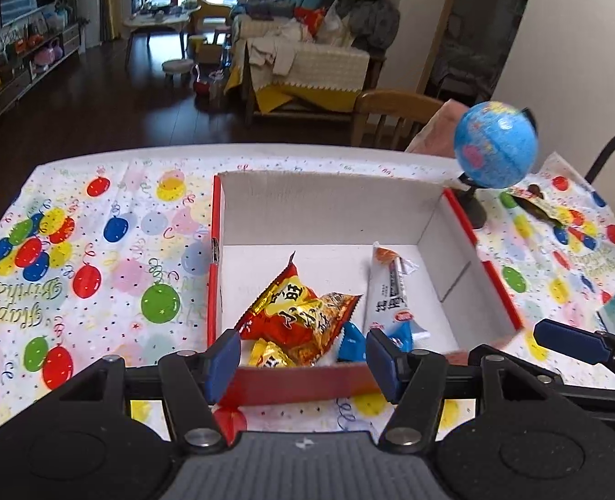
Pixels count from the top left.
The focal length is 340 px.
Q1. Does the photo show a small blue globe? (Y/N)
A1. Y

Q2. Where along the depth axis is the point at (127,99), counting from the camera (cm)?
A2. about 221.2 cm

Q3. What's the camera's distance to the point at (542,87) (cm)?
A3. about 84.0 cm

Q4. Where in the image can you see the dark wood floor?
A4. (125,97)

